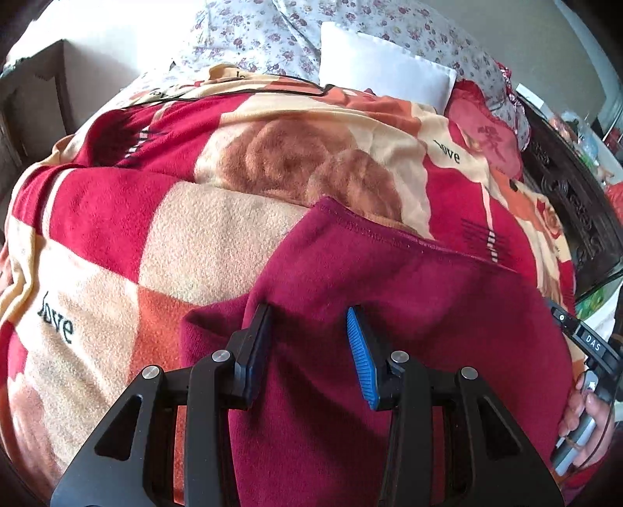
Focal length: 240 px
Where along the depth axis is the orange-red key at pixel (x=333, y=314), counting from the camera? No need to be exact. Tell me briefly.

I don't see an orange-red key.

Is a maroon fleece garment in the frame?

yes

